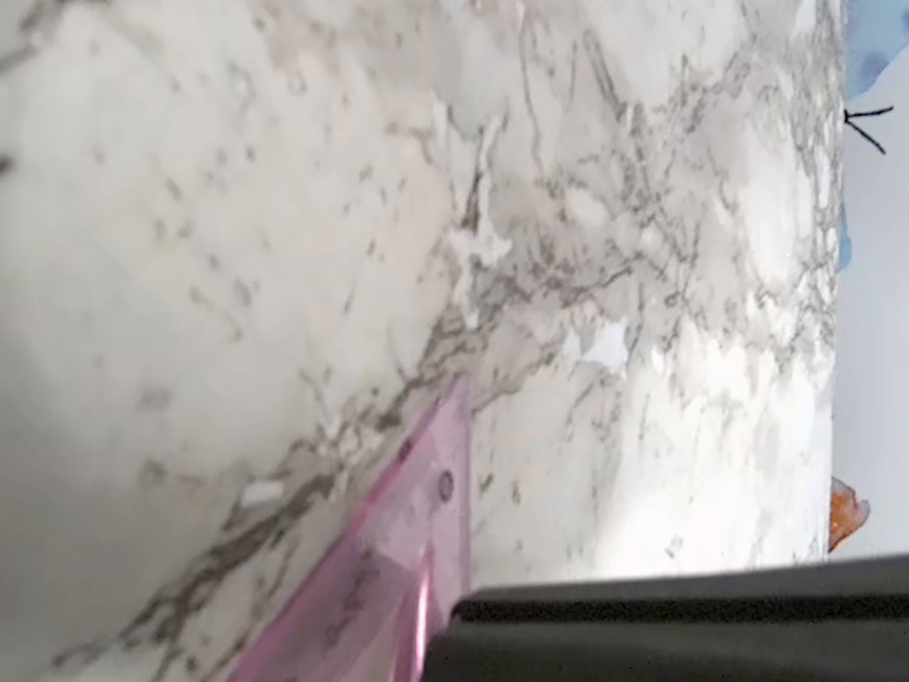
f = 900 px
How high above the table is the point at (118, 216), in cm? about 0.0 cm
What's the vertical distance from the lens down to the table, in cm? about 6.5 cm
